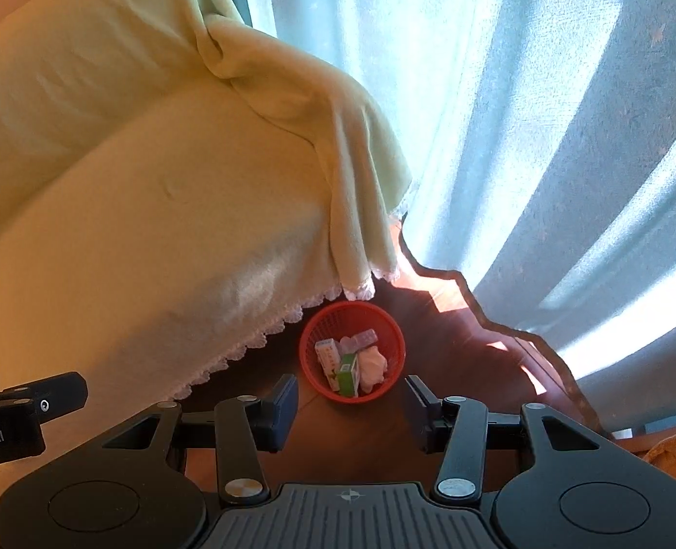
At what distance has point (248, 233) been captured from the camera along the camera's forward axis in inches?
22.41

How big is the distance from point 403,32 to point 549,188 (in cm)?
37.7

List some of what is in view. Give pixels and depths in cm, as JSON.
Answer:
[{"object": "white box", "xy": [327, 356], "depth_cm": 70.7}, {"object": "crumpled white tissue", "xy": [372, 363], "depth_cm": 68.4}, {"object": "dark wooden floor", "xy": [351, 427], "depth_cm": 71.7}, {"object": "small red basket", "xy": [389, 344], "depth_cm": 70.5}, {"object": "pale yellow sofa cover", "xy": [156, 232], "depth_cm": 58.0}, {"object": "pale blister pack", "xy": [363, 338], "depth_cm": 70.9}]

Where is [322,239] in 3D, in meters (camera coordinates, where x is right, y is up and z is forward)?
(-0.025, 0.057, 0.586)

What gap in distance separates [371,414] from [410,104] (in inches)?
25.54

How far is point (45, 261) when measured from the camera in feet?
1.90

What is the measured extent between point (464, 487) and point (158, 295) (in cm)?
57.2

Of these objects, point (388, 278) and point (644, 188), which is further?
point (388, 278)

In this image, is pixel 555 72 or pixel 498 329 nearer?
pixel 555 72

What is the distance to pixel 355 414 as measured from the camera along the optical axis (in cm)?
72.6

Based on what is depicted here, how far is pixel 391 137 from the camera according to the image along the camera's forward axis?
0.57 m

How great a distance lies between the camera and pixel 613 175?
1.226 ft

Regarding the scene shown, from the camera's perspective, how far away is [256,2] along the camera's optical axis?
1.960ft

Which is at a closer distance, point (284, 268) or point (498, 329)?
point (284, 268)

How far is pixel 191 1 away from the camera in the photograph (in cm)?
56.3

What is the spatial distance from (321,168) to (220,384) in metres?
0.54

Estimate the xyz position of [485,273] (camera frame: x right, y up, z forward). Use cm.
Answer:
(31.3, 0.4, 72.7)

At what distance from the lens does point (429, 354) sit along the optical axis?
0.81 meters
